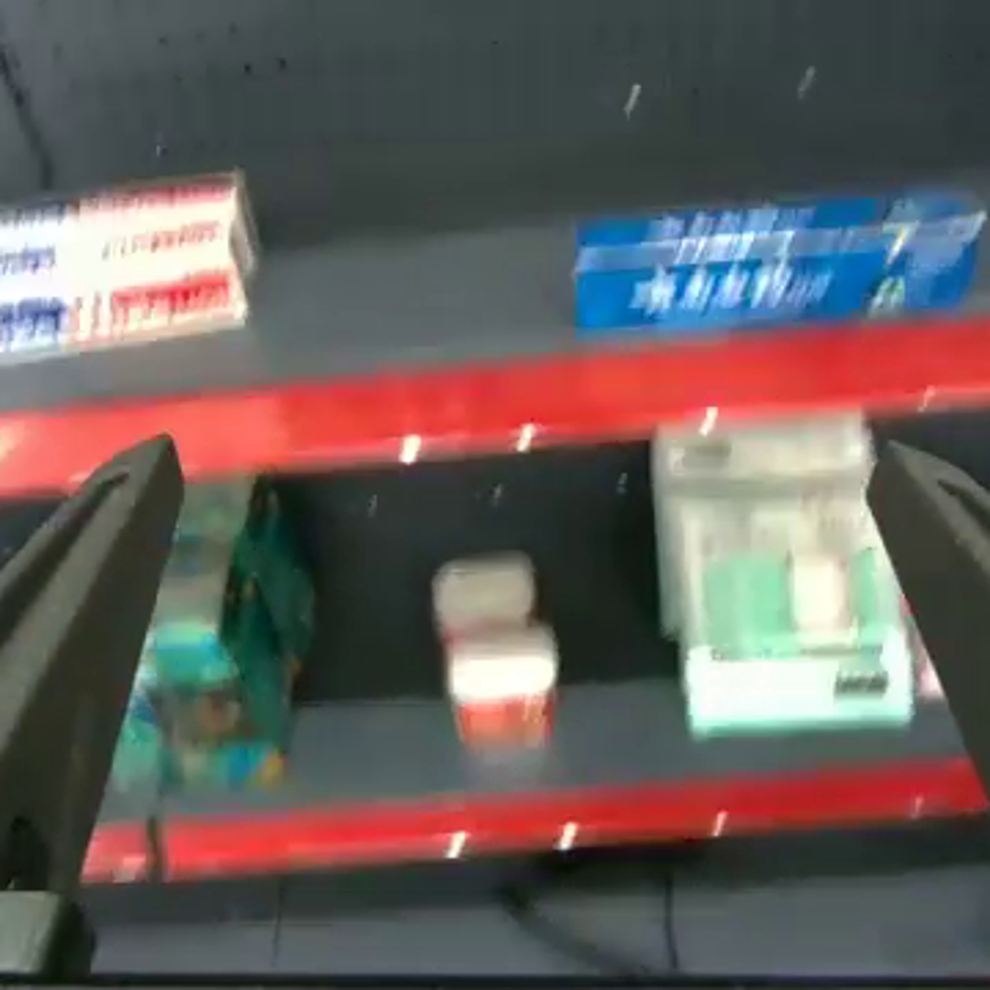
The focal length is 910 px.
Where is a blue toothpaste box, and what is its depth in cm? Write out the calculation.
Location: (859, 257)
Edges: (576, 275), (974, 249)
Span in the image = √((974 - 576)² + (275 - 249)²) = 399 px
True span ≈ 17.7 cm
Distance from the camera = focal length × true span / span in the image = 910 × 17.7 / 399 = 40.4 cm
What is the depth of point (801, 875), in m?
1.03
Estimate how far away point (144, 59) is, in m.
0.63
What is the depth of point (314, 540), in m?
0.86
